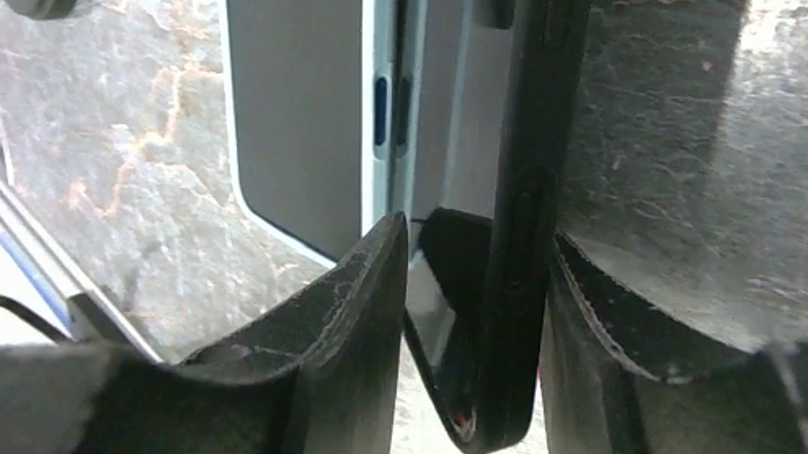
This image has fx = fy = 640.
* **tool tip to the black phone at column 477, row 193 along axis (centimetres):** 1
